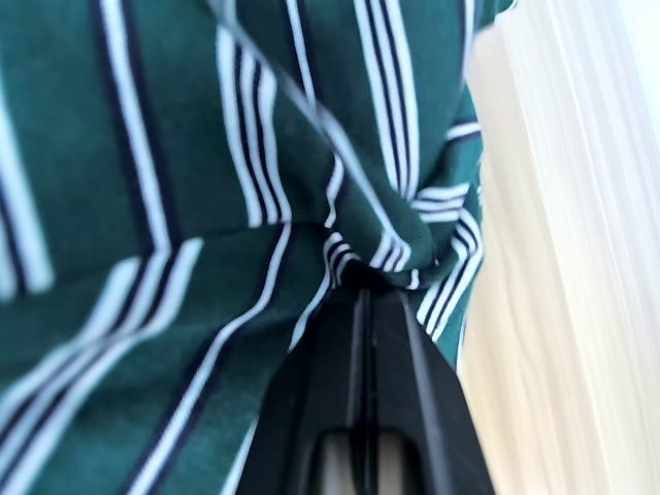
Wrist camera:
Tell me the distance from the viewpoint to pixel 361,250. about 0.084 m
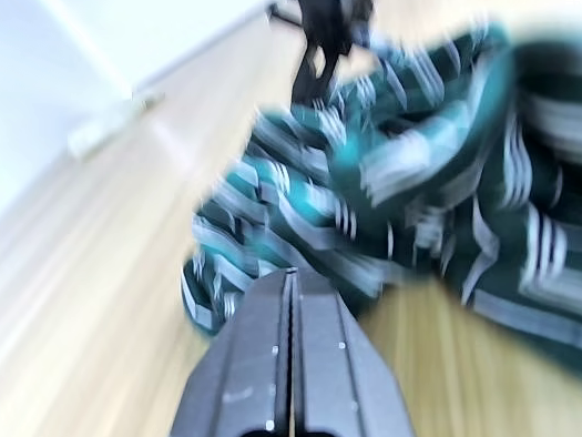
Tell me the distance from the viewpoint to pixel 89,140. about 0.652 m
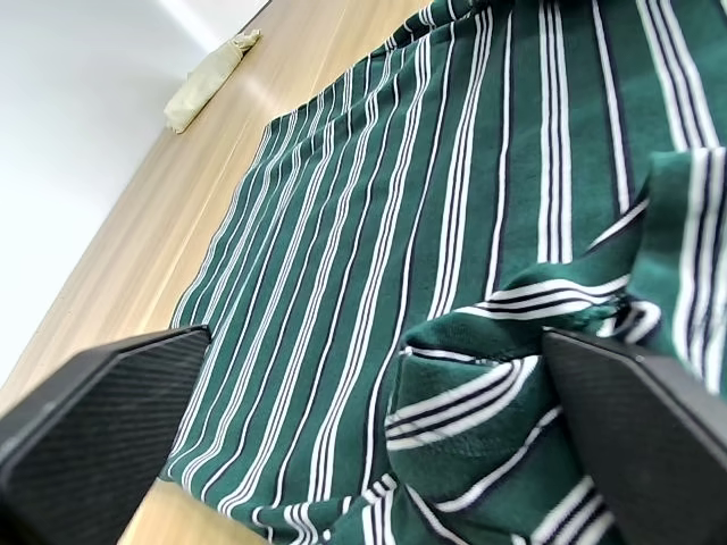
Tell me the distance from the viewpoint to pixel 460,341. about 0.108 m
